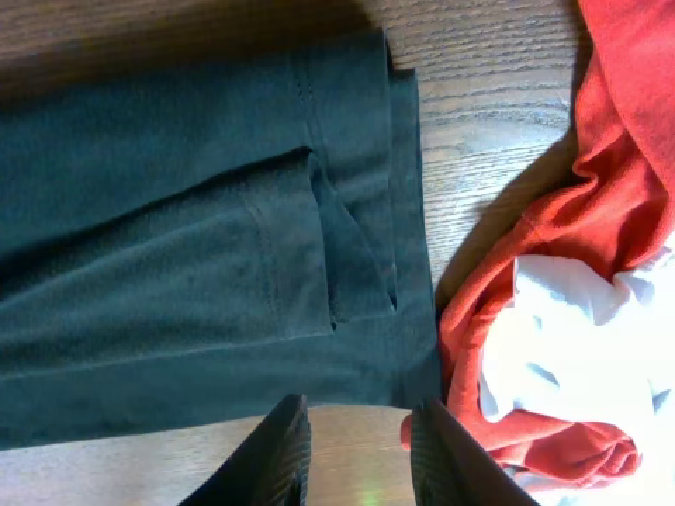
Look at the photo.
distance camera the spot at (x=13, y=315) 19 cm
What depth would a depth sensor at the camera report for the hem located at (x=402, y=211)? 18 cm
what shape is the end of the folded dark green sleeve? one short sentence It ends in a straight, slightly slanted edge with pointed corners.
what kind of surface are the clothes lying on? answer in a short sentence They're lying on a brown wood-grain surface.
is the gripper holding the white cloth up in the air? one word No
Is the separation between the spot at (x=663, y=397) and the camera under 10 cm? No
